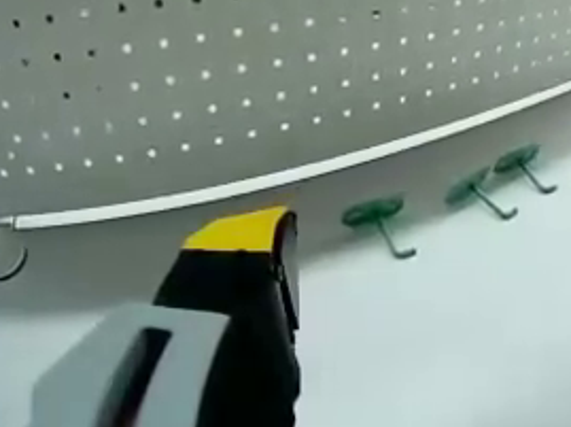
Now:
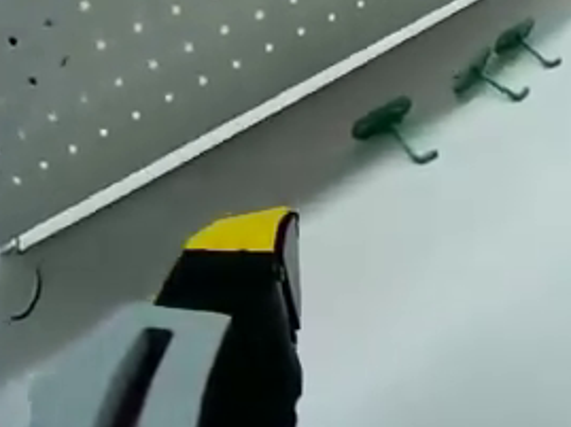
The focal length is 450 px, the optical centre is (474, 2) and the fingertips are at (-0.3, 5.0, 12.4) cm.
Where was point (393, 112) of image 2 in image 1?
[385, 208]
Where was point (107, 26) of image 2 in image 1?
[142, 72]
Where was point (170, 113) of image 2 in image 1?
[182, 160]
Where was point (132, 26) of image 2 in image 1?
[164, 78]
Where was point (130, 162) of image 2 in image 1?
[137, 190]
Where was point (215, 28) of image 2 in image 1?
[238, 99]
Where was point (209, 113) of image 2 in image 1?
[216, 170]
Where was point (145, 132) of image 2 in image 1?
[156, 170]
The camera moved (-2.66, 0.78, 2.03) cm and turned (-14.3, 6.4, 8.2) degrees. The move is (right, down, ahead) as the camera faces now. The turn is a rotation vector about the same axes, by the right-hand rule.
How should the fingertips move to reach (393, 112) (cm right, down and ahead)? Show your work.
In image 1: (385, 208)
Lens distortion: too large to triangulate
Estimated depth ≈ 28.3 cm
Right of the camera ≈ -5.2 cm
Down from the camera ≈ 7.1 cm
From the fingertips = (right, down, depth) - fingertips = (-5.2, 7.1, 28.3) - (-0.3, 5.0, 12.4) = (-4.9, 2.1, 15.9) cm
Would closing now pinch that exact spot? no
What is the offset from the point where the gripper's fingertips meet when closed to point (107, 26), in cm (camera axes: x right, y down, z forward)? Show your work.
In image 1: (142, 72)
Lens distortion: too large to triangulate
Estimated depth ≈ 18.6 cm
Right of the camera ≈ -20.2 cm
Down from the camera ≈ 1.3 cm
From the fingertips = (right, down, depth) - fingertips = (-20.2, 1.3, 18.6) - (-0.3, 5.0, 12.4) = (-19.9, -3.7, 6.2) cm
Would closing now pinch that exact spot? no
